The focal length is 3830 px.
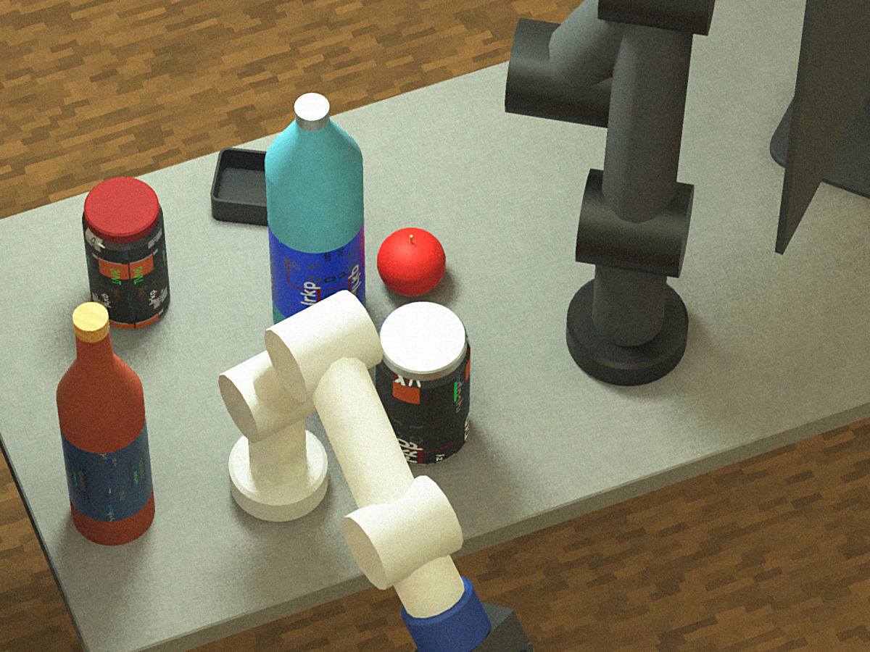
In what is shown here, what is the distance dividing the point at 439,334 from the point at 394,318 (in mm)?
44

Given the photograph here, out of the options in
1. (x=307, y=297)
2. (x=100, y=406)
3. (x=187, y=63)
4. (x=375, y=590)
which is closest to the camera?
(x=100, y=406)

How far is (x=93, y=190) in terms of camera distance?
351.2cm

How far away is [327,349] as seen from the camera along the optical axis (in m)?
3.164

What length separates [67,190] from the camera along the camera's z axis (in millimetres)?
4463

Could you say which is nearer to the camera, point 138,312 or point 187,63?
point 138,312

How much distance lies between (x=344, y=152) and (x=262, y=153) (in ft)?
0.992

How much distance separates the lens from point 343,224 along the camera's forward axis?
11.291 ft

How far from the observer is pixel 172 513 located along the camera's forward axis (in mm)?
3481

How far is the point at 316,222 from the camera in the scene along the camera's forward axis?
3425 millimetres

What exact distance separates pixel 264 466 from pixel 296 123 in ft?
1.027

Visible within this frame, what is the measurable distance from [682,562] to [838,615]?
0.179 metres

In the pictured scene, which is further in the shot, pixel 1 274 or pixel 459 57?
pixel 459 57

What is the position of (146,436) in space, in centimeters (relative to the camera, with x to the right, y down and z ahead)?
(-25.5, 9.8, 337.9)

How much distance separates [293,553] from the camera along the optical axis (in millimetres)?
3456

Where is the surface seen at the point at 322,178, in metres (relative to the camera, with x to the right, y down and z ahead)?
(-0.100, -0.131, 3.390)

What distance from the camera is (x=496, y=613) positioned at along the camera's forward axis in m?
3.217
